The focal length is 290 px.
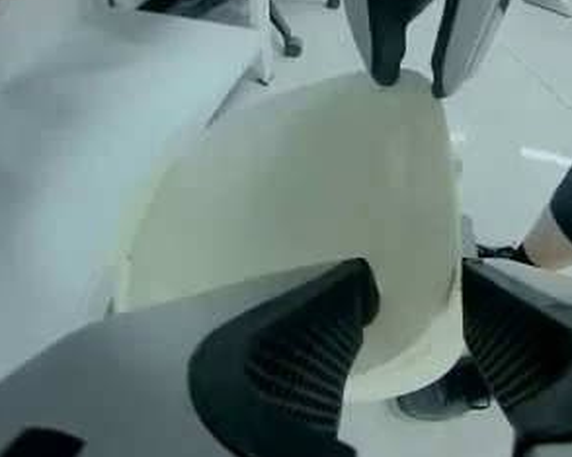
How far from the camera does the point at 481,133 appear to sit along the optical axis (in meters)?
0.739

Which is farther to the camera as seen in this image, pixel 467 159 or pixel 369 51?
pixel 467 159

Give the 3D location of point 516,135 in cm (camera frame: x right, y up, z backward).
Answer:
(72.9, 26.0, -72.0)

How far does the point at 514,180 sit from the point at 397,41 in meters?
0.800

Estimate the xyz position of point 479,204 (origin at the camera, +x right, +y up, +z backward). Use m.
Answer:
(0.497, 0.036, -0.672)

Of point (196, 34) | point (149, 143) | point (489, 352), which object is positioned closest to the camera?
point (489, 352)

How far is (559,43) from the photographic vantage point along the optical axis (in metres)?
0.865

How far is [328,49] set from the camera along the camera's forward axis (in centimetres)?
88.1

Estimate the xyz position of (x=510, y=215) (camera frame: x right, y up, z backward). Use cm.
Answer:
(57.8, -0.5, -64.4)

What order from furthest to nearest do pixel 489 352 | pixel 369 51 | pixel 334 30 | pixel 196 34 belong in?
pixel 334 30
pixel 196 34
pixel 369 51
pixel 489 352

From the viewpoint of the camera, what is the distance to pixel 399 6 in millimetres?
123

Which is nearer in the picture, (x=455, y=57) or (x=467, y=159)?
(x=455, y=57)

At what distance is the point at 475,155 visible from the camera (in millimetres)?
720

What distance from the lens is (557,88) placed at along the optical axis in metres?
0.758

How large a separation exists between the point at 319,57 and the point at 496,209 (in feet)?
2.425

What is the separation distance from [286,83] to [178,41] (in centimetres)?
32.8

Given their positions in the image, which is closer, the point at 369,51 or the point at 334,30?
the point at 369,51

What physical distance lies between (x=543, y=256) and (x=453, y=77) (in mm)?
459

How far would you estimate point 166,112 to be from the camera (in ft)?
1.878

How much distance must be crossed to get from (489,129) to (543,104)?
0.343 m

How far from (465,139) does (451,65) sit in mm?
815

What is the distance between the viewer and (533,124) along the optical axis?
0.722m

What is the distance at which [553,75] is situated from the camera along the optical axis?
78.9cm
